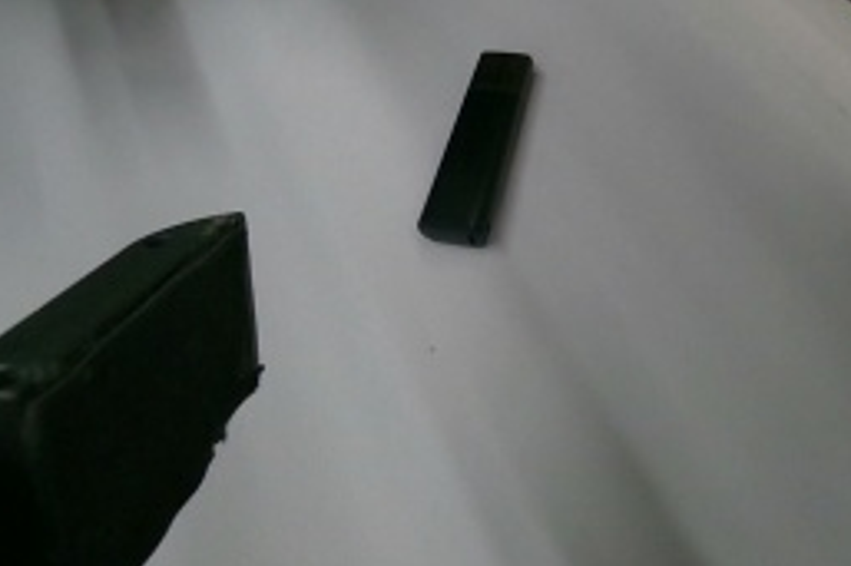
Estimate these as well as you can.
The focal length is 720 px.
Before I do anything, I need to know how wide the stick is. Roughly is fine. Roughly 2cm
